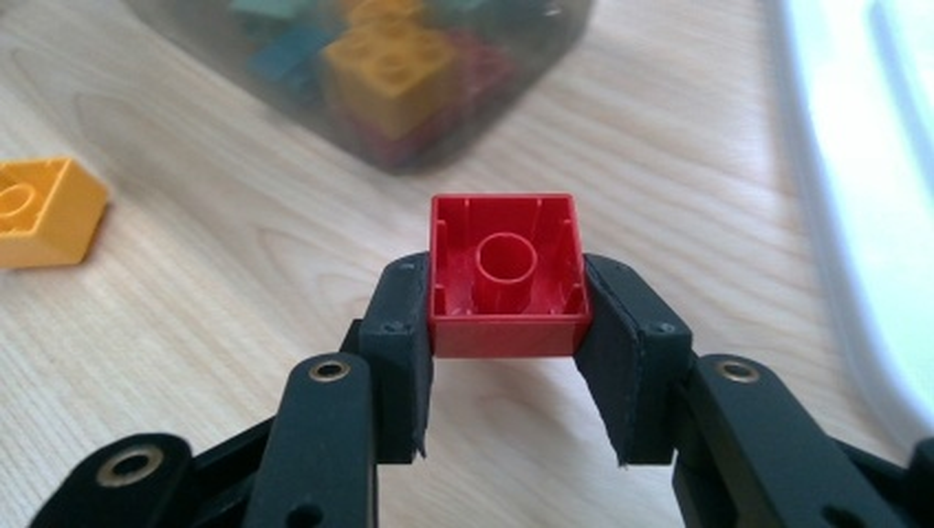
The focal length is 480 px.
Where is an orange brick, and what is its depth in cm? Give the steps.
Pixel: (42, 207)
Edges: (53, 159), (53, 265)
Size in pixels = 265 − 159 = 106 px
Real size ≈ 3.6 cm
Depth = focal length × real size ÷ size in pixels = 480 × 3.6 ÷ 106 = 16.3 cm
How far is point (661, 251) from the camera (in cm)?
15.2
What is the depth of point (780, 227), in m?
0.154
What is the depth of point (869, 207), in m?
0.145
